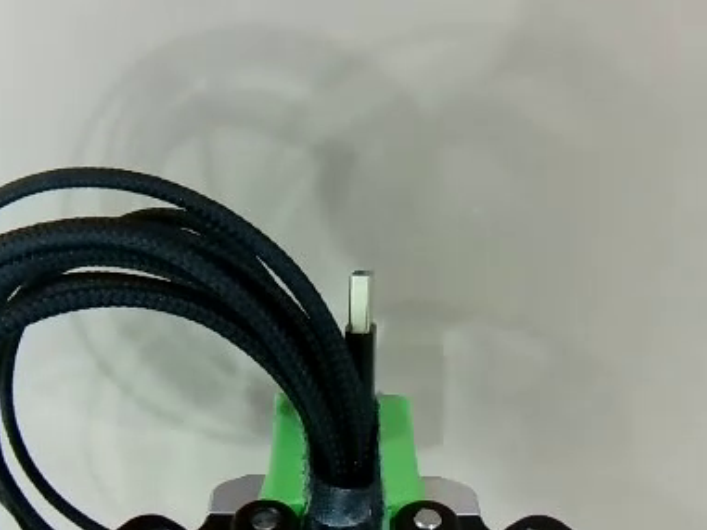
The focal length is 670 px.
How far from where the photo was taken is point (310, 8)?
0.17 meters

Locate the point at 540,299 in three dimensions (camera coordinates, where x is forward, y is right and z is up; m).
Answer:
(0.186, 0.053, -0.010)

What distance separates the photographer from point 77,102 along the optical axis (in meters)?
0.20

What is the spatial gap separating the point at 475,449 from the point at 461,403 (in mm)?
17

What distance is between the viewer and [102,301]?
0.409 feet

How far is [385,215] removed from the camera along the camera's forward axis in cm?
18.8

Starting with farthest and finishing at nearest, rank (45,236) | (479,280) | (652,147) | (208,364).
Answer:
(208,364) → (479,280) → (652,147) → (45,236)

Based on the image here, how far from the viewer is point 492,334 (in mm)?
192

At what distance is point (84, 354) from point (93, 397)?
0.057 feet

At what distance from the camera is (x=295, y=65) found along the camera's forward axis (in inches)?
7.11

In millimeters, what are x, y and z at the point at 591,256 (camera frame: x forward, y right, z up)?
(179, 66, 2)

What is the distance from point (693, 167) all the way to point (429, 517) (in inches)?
4.85

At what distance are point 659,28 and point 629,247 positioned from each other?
0.198 feet

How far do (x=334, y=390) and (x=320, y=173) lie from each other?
3.05 inches

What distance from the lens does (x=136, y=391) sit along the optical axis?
8.87 inches

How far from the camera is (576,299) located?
0.18 metres

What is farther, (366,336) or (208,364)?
(208,364)

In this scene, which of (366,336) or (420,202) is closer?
(366,336)

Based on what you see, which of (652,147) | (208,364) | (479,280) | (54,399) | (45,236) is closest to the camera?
(45,236)

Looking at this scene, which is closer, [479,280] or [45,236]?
[45,236]

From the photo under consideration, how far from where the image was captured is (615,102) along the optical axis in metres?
0.17

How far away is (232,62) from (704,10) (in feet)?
0.43

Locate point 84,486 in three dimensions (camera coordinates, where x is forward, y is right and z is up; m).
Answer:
(0.247, -0.108, -0.090)
